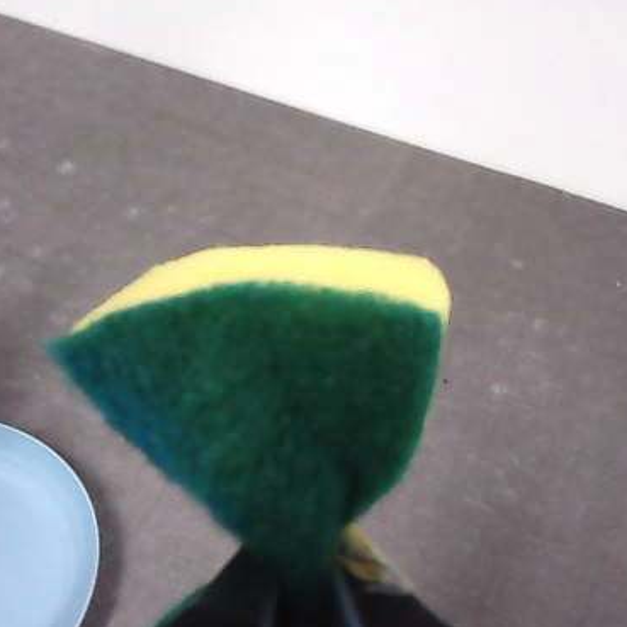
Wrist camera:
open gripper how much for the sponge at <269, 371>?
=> ~4 cm
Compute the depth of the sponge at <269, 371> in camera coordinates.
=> ~10 cm
